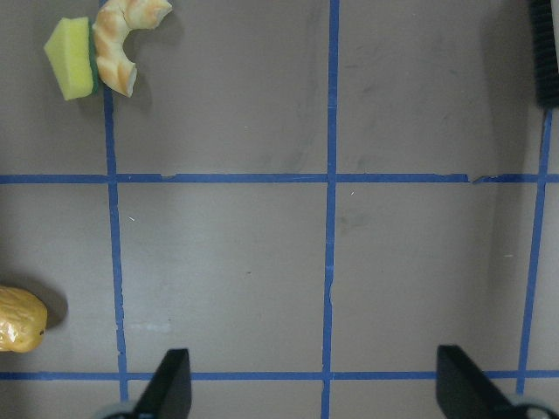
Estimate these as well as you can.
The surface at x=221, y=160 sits 44.7 cm from the camera.
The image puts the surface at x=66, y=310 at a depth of 47.3 cm.
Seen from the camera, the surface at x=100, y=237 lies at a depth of 45.9 cm.
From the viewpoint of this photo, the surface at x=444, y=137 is 44.7 cm away.
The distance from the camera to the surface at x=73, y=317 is 47.5 cm.
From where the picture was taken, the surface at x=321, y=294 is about 47.3 cm away.
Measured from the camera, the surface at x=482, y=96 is 44.0 cm away.
